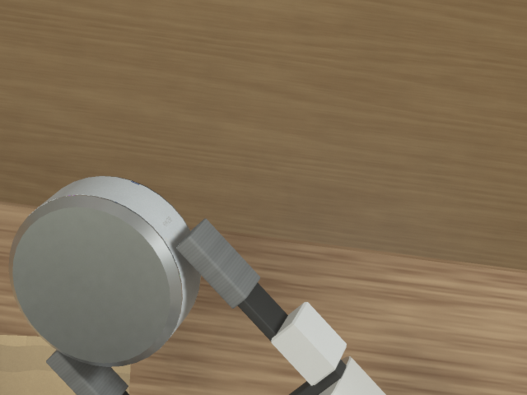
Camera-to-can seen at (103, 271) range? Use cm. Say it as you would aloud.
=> fifty-nine centimetres
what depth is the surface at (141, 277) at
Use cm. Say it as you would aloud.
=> fifty-eight centimetres
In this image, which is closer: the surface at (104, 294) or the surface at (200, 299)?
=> the surface at (104, 294)
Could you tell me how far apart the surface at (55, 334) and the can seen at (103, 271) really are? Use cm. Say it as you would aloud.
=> four centimetres
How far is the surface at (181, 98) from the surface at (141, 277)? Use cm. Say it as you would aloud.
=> one hundred ten centimetres
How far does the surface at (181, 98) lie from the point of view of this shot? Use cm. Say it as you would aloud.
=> one hundred sixty-seven centimetres
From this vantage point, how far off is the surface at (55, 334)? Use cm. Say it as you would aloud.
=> sixty-one centimetres
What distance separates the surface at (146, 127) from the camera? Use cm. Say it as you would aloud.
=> one hundred sixty-six centimetres
